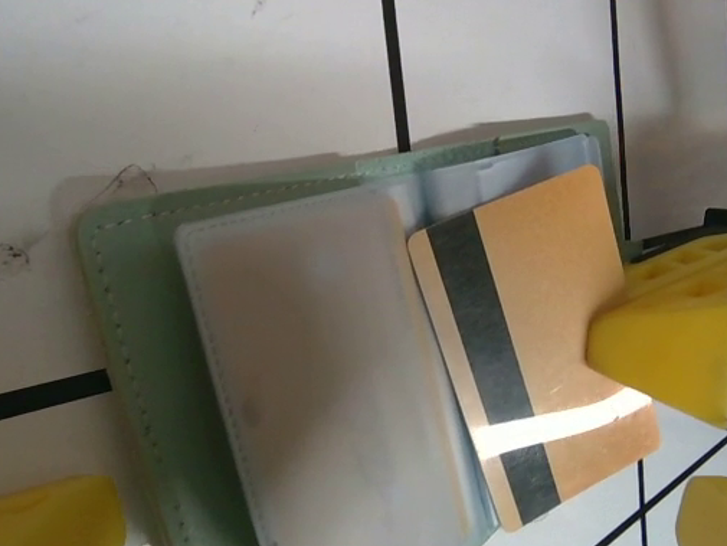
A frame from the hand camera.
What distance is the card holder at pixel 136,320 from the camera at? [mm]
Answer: Somewhere near 99 mm.
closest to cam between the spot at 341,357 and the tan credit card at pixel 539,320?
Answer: Closer: the spot at 341,357
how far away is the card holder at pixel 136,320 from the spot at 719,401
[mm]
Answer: Around 131 mm.
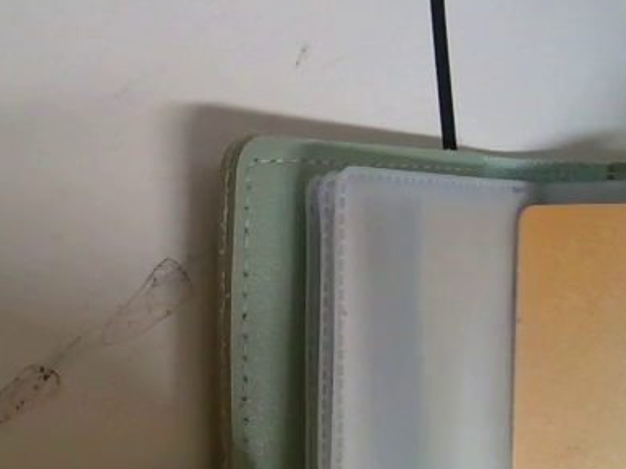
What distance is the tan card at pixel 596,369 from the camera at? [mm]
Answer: Somewhere near 126 mm.
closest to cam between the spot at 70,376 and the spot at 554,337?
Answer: Closer: the spot at 70,376
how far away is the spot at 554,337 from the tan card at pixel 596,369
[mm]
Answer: Around 12 mm.
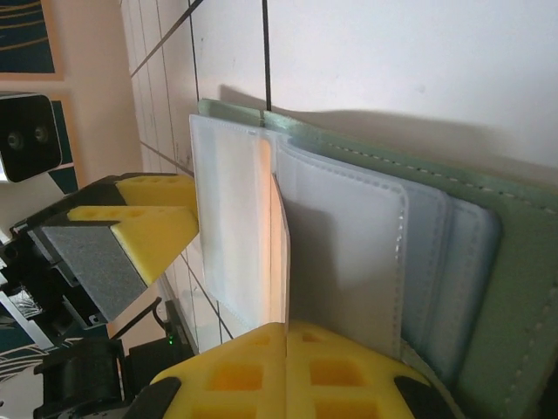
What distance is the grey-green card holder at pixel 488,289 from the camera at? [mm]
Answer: Somewhere near 59 mm.
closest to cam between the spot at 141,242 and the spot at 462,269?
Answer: Closer: the spot at 462,269
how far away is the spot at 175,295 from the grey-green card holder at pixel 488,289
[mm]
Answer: Around 456 mm.
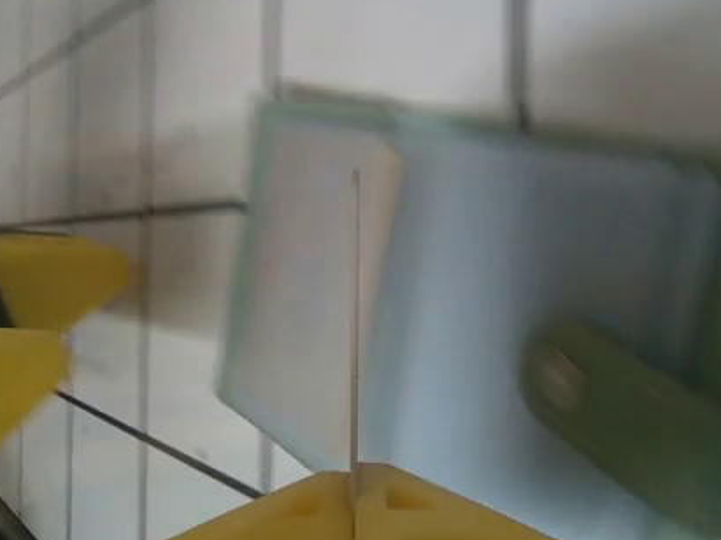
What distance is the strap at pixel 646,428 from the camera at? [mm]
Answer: Somewhere near 122 mm.
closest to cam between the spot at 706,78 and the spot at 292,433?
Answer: Closer: the spot at 706,78
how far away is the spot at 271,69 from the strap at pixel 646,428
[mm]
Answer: Around 165 mm.
